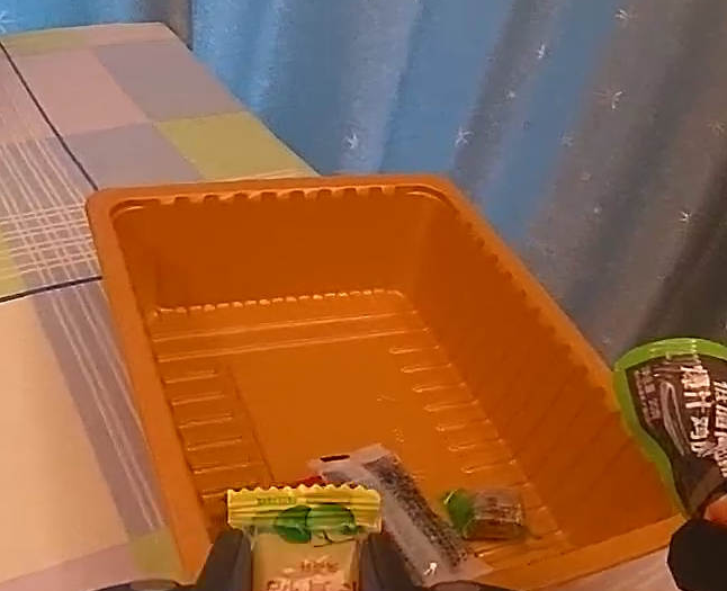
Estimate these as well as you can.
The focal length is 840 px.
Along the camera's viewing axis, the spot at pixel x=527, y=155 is 112 centimetres out.
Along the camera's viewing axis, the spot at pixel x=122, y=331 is 34 centimetres out.
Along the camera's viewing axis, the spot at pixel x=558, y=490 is 39 centimetres out.
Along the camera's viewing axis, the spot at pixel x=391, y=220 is 49 centimetres out.
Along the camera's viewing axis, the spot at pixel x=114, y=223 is 41 centimetres out.
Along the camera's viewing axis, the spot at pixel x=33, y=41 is 72 centimetres out.
